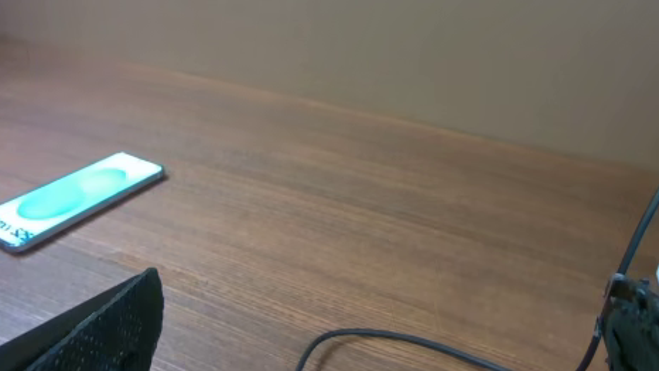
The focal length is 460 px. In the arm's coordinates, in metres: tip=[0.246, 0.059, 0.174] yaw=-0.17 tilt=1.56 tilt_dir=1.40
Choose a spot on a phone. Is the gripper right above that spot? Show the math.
Phone: pixel (26, 220)
Spot straight below the gripper: below the picture
Error right in the picture ≈ -0.280 m
Error up in the picture ≈ 0.234 m
Picture right, in the arm's axes = (cos(yaw), sin(yaw)) = (cos(-0.17), sin(-0.17)) = (0.986, -0.169)
Picture up, in the arm's axes = (-sin(yaw), cos(yaw)) = (0.169, 0.986)
Move = error right × picture right + error up × picture up = -0.280 × (0.986, -0.169) + 0.234 × (0.169, 0.986) = (-0.237, 0.278) m
New position = tip + move = (0.246, 0.059) + (-0.237, 0.278) = (0.009, 0.337) m
Distance to move = √((-0.237)² + 0.278²) = 0.365 m
Lined up (within 0.02 m)? 0.365 ≥ 0.02, so no
